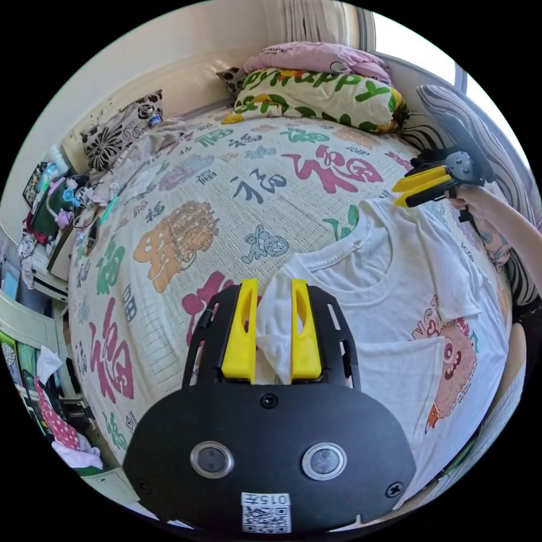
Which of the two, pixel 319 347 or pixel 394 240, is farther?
pixel 394 240

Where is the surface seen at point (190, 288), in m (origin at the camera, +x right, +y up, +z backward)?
(-0.128, -0.019, -0.227)

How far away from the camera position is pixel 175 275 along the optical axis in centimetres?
23.8

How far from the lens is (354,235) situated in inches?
8.98

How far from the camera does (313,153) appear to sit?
1.093 feet

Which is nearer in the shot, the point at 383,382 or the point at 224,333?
the point at 224,333

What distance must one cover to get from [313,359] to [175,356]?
21.0 centimetres

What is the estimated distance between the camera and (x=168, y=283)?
234 millimetres

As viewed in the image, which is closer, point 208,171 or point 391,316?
point 391,316

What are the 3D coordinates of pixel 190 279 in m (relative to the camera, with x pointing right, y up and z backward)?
(-0.131, -0.005, -0.233)

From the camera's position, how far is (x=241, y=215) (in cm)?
26.8

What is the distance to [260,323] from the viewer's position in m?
0.20

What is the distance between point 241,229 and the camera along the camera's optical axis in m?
0.26

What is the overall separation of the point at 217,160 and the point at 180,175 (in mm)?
120

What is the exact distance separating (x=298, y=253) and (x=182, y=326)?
0.664ft

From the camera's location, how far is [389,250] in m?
0.21

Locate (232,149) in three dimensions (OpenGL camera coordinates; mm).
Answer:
(-124, 390, -385)

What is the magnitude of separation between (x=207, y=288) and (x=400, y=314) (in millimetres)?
286

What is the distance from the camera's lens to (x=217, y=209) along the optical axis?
0.930ft

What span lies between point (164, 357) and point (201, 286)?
4.79 inches

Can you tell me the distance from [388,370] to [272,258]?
0.23 metres

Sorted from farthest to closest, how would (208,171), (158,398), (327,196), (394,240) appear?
(208,171) > (327,196) > (394,240) > (158,398)

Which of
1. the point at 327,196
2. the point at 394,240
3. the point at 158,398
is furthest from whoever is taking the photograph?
the point at 327,196
